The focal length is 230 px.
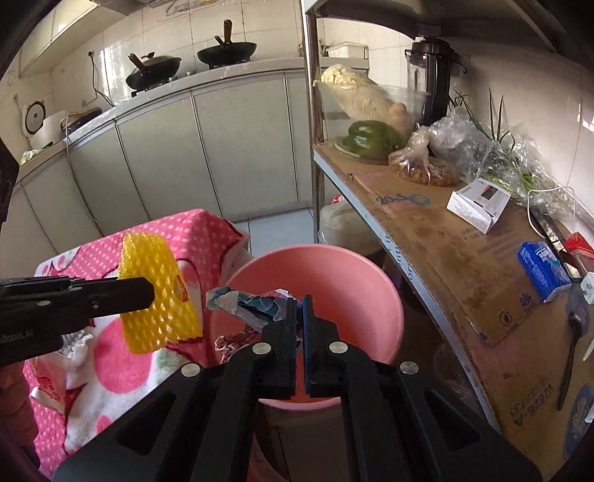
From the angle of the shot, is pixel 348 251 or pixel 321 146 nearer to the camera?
pixel 348 251

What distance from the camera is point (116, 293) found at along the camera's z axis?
8.8 centimetres

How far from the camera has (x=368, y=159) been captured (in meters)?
0.387

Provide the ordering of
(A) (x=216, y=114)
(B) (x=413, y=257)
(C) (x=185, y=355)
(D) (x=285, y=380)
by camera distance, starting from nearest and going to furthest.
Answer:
1. (D) (x=285, y=380)
2. (C) (x=185, y=355)
3. (B) (x=413, y=257)
4. (A) (x=216, y=114)

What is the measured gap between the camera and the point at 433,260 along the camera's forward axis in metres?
0.196

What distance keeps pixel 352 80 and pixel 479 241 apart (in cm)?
37.8

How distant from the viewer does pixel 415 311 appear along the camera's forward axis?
21.88 inches

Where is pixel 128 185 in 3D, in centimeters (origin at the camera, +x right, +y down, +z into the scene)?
(-83.6, -29.3, 86.3)

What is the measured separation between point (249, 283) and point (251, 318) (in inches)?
7.16

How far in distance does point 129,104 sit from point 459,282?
3.826ft

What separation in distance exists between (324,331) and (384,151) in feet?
1.227

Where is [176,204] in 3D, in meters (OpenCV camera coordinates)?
(-0.606, -0.204, 1.007)

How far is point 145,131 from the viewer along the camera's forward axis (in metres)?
0.739

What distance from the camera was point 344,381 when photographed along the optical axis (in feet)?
0.207

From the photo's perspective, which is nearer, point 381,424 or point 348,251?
point 381,424

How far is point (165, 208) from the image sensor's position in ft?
3.288

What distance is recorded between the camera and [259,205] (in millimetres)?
1128

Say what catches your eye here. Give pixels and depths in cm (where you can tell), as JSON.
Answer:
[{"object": "blue carton", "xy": [542, 271]}, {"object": "cabbage", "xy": [356, 93], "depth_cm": 36.7}, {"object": "green pepper", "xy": [371, 139], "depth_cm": 36.8}, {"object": "metal rack shelf", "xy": [446, 252], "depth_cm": 19.9}, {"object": "pink basin", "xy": [334, 274], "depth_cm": 33.4}]
